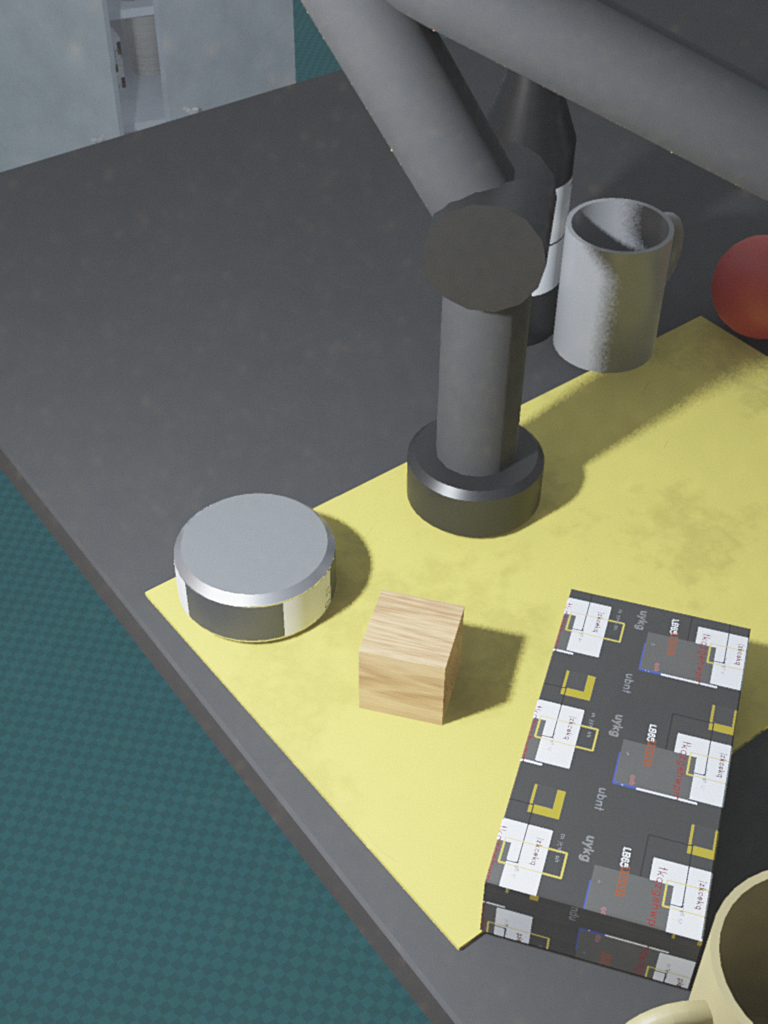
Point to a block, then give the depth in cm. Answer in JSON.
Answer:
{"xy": [410, 657], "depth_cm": 64.8}

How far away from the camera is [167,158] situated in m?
1.097

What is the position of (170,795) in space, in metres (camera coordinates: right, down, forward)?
(-0.279, 0.370, 1.780)

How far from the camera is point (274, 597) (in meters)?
0.690

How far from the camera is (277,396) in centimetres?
86.9

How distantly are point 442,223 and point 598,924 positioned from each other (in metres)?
0.322

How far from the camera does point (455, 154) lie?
2.067ft

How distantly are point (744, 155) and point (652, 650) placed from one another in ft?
0.764

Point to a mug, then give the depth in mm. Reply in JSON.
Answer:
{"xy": [614, 283], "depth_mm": 840}

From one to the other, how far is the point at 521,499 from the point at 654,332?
7.65 inches

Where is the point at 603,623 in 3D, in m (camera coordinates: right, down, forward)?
(0.108, 0.055, 0.670)

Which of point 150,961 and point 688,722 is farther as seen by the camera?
point 150,961

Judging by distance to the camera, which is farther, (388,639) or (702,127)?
(388,639)

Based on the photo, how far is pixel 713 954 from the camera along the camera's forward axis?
1.525 ft

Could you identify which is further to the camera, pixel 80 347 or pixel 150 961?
pixel 150 961

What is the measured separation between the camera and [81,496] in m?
0.798

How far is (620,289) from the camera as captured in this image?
84.2 centimetres

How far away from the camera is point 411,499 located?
0.780 m

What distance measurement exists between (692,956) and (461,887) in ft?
0.346
